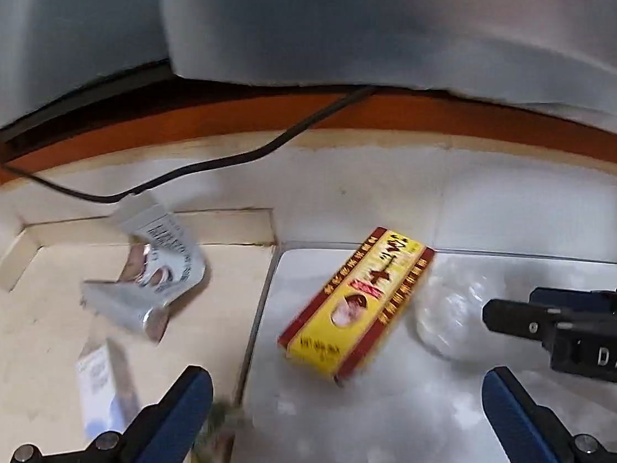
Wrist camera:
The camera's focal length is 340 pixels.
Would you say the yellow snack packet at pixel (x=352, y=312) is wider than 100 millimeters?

No

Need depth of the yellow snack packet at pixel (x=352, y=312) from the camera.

236 millimeters

